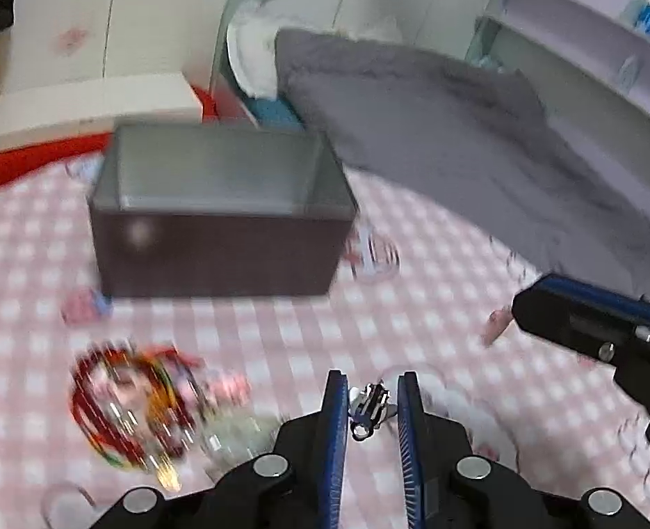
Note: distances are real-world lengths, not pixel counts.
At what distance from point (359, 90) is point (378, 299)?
96.4 cm

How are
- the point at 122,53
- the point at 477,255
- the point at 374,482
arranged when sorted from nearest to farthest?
the point at 374,482
the point at 477,255
the point at 122,53

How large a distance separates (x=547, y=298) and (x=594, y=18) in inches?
67.78

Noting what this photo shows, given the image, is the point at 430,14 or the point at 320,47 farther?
the point at 430,14

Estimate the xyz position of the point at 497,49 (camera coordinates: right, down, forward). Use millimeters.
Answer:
(777, -1015, 1716)

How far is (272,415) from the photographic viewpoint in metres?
0.205

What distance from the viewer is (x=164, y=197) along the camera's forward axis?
293mm

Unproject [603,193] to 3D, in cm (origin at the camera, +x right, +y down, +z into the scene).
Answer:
(81.7, -22.0, 106.9)

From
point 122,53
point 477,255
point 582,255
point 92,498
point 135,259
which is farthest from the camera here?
point 122,53

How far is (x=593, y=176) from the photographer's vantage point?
117.9 cm

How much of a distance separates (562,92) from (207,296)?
175.5cm

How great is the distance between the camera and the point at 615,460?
0.724ft

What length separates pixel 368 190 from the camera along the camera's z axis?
1.257 ft

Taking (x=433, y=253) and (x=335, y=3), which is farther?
(x=335, y=3)

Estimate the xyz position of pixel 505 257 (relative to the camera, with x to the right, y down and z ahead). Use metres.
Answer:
(0.161, -0.007, 0.363)

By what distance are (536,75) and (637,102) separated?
53.4 cm

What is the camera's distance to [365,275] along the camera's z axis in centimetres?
29.8

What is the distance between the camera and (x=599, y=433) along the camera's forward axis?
23.5 centimetres

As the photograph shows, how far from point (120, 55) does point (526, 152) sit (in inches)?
50.48

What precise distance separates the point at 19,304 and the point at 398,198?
0.318m

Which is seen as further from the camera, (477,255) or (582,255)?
(582,255)

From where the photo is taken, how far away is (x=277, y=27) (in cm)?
121.9

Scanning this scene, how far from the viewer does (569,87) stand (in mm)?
1434
